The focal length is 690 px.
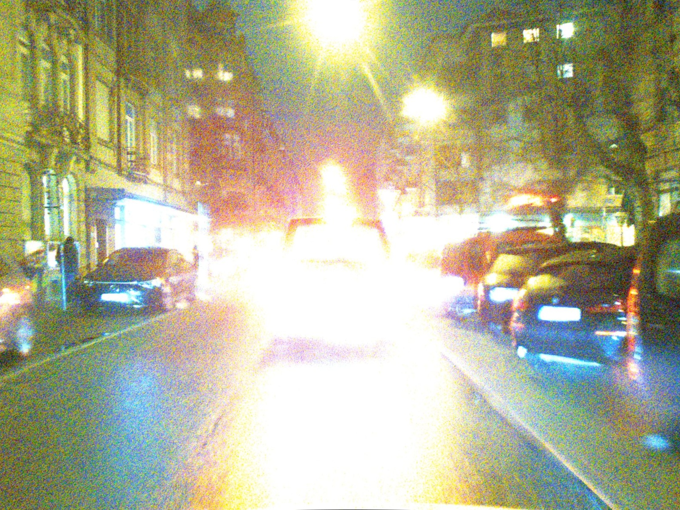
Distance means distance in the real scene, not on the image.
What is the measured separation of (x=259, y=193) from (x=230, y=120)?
55.9ft

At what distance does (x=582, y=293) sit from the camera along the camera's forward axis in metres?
7.54

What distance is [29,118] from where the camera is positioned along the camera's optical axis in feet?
61.4

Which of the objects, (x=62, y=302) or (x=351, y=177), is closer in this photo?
(x=62, y=302)

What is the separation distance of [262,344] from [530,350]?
4.55 meters

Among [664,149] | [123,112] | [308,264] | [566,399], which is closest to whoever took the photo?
[566,399]

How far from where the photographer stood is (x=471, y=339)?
11.5m

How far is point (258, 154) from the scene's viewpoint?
74.7 m

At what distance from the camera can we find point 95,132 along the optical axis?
23107mm

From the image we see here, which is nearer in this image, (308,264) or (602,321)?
(602,321)

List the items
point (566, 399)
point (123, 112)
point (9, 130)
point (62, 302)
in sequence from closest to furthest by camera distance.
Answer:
1. point (566, 399)
2. point (9, 130)
3. point (62, 302)
4. point (123, 112)

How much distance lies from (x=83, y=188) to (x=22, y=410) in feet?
55.4

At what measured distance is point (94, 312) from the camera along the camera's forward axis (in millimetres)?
15524

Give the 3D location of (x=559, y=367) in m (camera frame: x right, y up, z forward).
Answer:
(2.57, -1.25, 8.00)

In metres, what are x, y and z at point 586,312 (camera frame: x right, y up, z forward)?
(2.69, -0.60, 7.46)

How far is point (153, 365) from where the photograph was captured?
8945 mm

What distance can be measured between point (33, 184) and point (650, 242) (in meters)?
17.7

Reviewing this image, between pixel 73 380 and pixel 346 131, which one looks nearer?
pixel 73 380

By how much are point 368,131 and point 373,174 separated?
1611 millimetres

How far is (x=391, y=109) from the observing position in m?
26.1

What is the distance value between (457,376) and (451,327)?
536 cm

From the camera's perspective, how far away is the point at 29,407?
6.65m

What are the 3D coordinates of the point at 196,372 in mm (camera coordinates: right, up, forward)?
(-1772, -1374, 8498)
